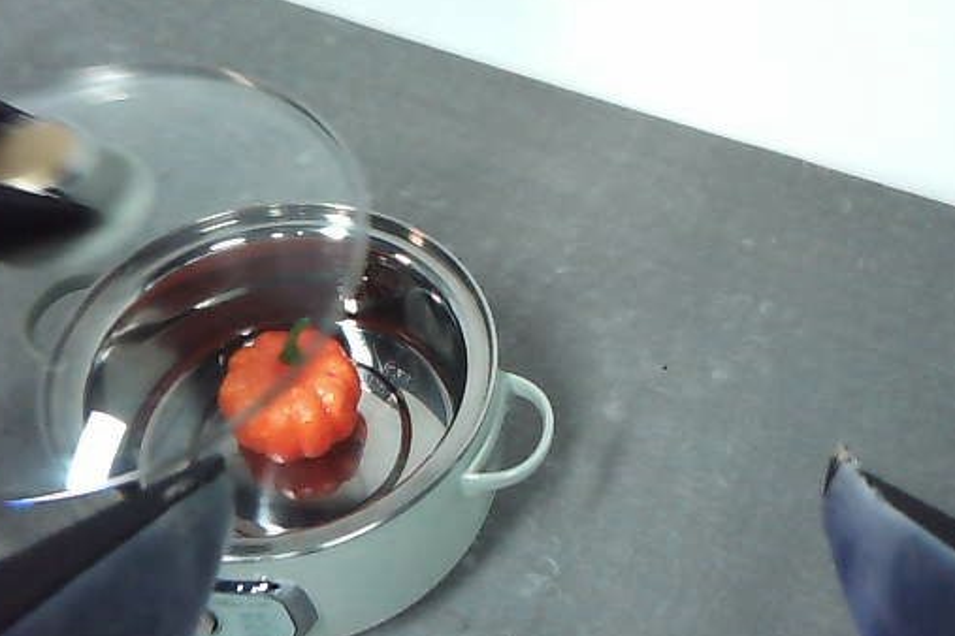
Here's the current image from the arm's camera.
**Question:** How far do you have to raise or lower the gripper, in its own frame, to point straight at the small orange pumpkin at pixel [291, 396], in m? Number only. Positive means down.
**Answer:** 0.142

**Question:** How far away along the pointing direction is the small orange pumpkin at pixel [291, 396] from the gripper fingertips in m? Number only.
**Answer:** 0.311

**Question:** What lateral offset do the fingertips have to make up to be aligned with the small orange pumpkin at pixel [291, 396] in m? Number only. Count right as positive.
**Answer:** -0.133

